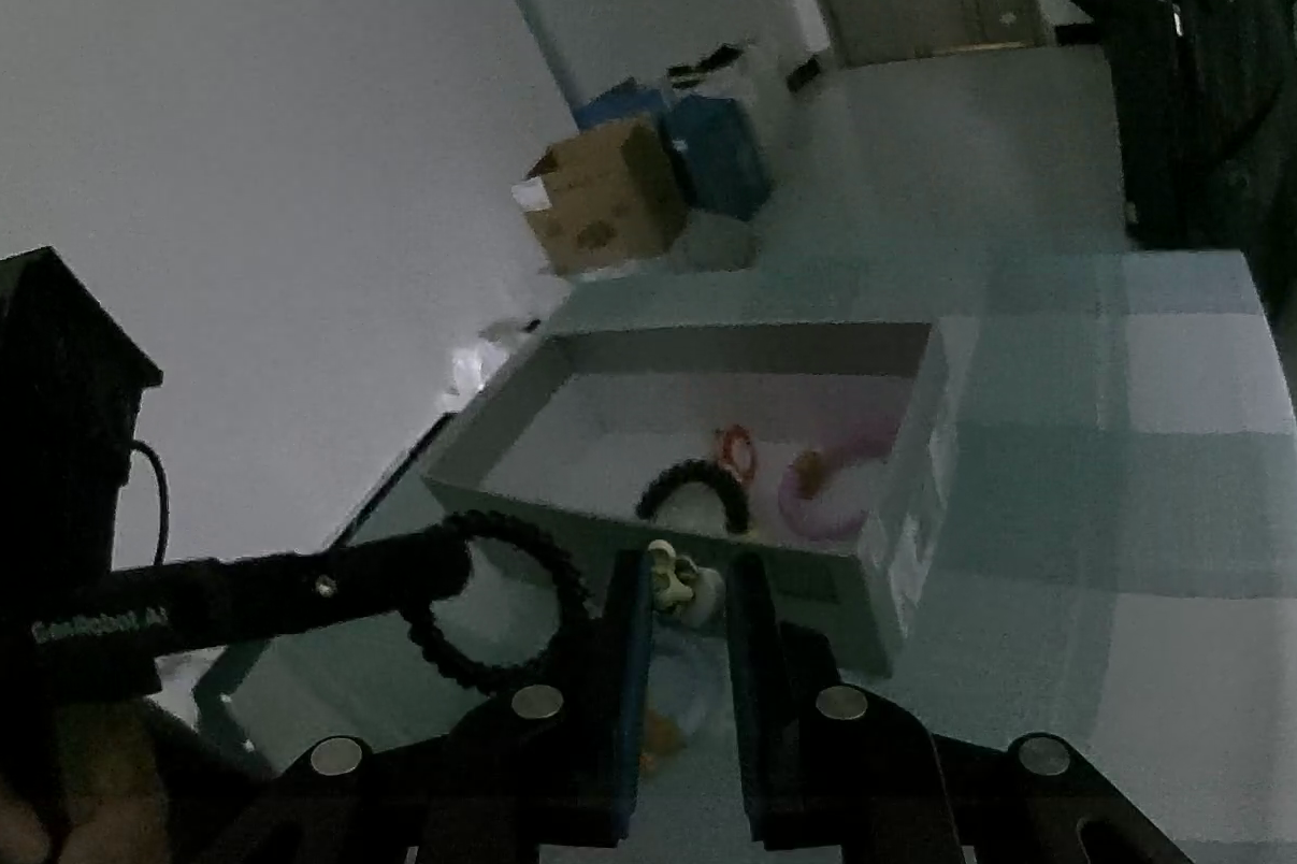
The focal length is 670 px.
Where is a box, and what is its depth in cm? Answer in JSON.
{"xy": [597, 199], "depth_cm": 110.7}
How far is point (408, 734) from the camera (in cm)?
21.2
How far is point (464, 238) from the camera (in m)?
1.129
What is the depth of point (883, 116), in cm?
165.4
